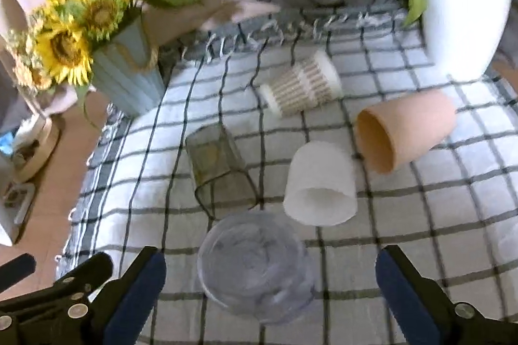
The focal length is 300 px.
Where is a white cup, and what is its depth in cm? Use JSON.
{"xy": [320, 193], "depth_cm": 25.6}
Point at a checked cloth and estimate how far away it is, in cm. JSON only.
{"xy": [492, 217], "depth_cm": 24.8}
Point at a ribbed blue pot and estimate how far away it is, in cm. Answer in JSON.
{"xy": [133, 90], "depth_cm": 45.3}
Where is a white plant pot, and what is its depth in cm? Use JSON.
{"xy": [462, 21], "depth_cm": 29.3}
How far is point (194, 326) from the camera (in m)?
0.262
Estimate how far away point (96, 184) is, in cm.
41.9
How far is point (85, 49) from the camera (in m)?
0.297
